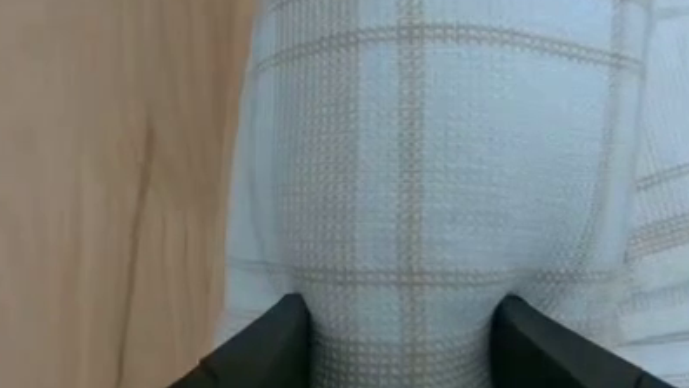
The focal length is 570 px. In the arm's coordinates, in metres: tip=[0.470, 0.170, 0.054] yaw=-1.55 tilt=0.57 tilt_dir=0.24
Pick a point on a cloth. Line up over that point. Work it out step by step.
Cloth: pixel (460, 174)
Spot straight below the gripper: (407, 316)
Offset right in the picture ≈ 0.009 m
Offset up in the picture ≈ 0.023 m
Picture right, in the arm's axes = (cos(yaw), sin(yaw)) = (cos(-1.55), sin(-1.55)) = (0.021, -1.000)
Picture up, in the arm's axes = (-sin(yaw), cos(yaw)) = (1.000, 0.021)
Move = offset right × picture right + offset up × picture up = 0.009 × (0.021, -1.000) + 0.023 × (1.000, 0.021) = (0.023, -0.009) m
Goal = tip + move = (0.470, 0.170) + (0.023, -0.009) = (0.493, 0.161) m
Length of the move = √(0.023² + (-0.009)²) = 0.025 m
Already lined up (within 0.02 m)? 0.025 ≥ 0.02, so no
